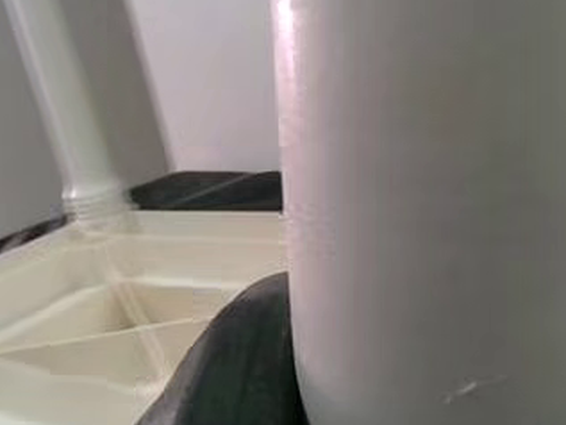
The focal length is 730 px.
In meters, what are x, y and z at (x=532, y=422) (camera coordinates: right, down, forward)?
(0.020, 0.017, 0.057)

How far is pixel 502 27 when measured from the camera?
0.171ft

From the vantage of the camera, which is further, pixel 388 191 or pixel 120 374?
pixel 120 374

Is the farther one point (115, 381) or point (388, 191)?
point (115, 381)

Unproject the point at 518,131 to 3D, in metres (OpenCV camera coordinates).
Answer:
(0.018, -0.006, 0.053)

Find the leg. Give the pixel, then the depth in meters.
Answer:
(493, 159), 0.054 meters

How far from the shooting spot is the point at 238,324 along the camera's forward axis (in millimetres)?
72

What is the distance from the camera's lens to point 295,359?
2.71 inches

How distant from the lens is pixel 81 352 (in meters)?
0.426

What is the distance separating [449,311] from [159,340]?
36.6 centimetres

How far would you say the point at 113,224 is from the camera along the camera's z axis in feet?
2.148

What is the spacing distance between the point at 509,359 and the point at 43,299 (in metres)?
0.567

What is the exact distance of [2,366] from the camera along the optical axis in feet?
1.392

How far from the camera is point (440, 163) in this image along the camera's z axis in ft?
0.179

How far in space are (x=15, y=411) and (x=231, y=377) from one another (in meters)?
0.376

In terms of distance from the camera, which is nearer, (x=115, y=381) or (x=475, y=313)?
(x=475, y=313)

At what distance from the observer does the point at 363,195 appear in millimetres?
58
